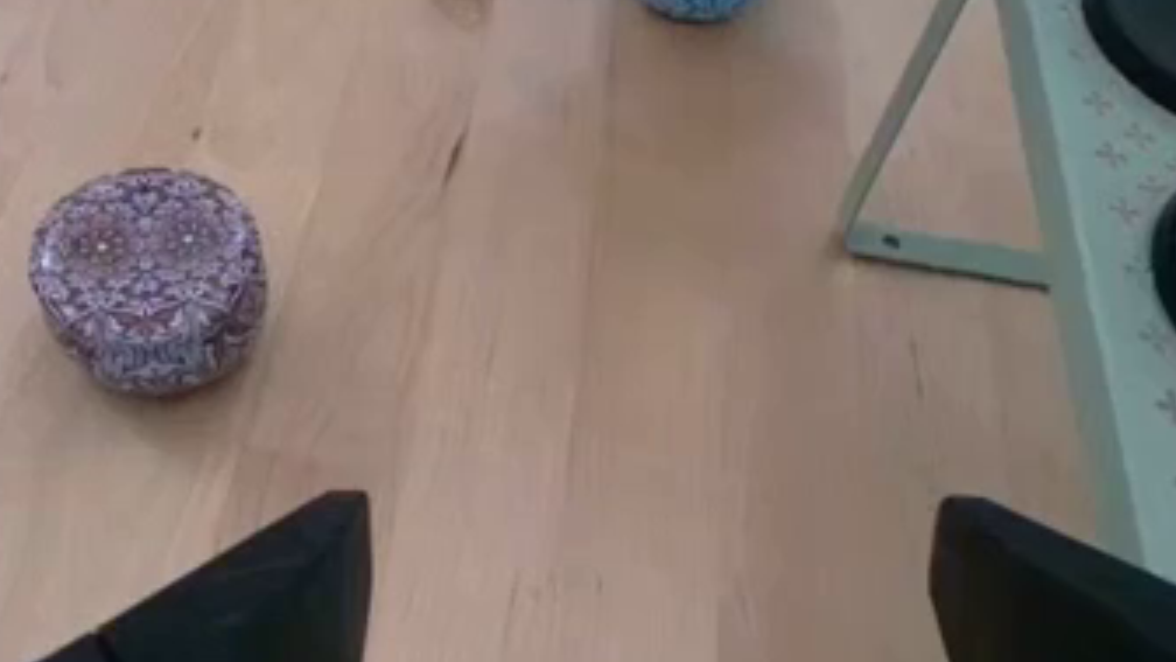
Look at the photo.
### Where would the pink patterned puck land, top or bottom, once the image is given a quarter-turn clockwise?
Top

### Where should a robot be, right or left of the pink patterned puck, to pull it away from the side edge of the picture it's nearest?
Right

